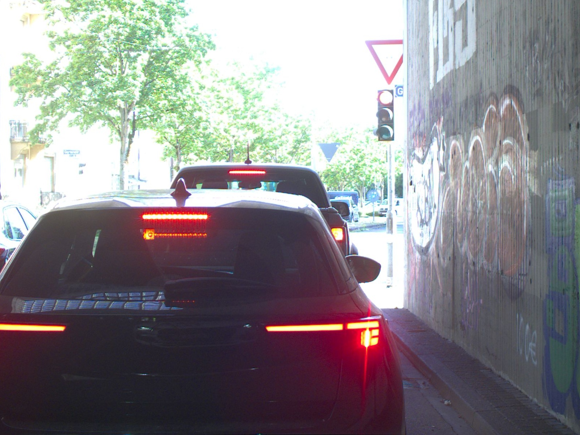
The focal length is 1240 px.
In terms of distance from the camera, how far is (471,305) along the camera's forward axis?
11.5 m

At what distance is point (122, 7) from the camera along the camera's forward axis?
181 ft

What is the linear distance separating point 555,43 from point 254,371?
177 inches

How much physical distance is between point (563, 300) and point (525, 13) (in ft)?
7.54

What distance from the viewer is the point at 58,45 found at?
5988cm

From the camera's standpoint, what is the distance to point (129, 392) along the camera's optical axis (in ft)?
14.3

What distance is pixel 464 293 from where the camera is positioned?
11.9 m

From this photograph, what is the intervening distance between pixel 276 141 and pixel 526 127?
68750mm

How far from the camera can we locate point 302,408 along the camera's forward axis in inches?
169

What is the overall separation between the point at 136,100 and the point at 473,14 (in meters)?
48.1

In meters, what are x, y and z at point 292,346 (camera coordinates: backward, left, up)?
(-4.41, -0.01, -0.45)

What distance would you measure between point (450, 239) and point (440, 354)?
1.75 metres

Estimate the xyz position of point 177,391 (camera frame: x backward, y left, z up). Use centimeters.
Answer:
(-435, 39, -60)

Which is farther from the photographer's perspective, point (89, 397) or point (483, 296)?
point (483, 296)

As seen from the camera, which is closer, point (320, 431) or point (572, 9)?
point (320, 431)

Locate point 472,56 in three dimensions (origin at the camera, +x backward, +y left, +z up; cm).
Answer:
(-1136, -167, 146)

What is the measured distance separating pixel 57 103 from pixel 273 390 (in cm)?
5578

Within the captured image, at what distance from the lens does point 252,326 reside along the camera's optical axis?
171 inches

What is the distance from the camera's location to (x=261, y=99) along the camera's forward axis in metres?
80.0

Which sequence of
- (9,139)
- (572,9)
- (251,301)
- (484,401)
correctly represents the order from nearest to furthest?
1. (251,301)
2. (572,9)
3. (484,401)
4. (9,139)

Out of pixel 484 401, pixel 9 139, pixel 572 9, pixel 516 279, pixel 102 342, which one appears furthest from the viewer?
pixel 9 139

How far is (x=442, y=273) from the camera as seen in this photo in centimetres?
1335

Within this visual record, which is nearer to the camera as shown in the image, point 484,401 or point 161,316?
point 161,316
